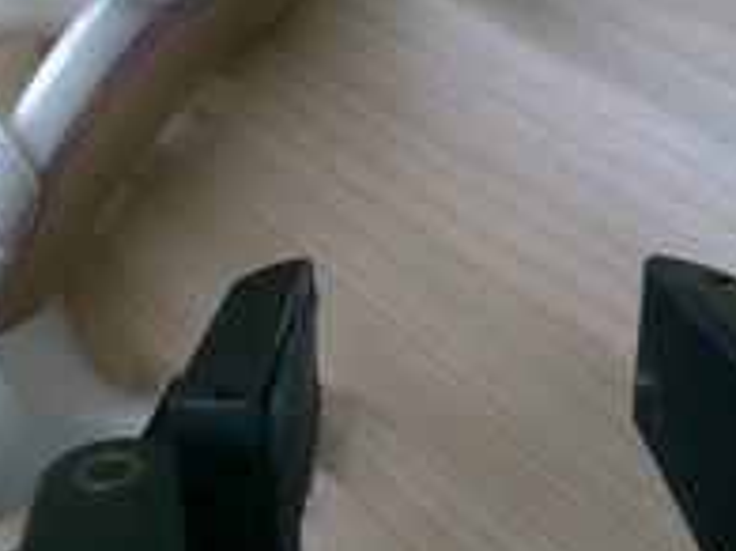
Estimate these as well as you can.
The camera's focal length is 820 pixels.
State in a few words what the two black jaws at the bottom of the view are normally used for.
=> gripping objects
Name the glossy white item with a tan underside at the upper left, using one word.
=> shoe
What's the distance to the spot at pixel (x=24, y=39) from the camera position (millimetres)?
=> 156
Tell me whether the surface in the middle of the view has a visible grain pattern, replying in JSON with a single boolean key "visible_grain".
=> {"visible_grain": true}
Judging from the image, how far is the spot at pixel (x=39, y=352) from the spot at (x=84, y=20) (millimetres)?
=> 53
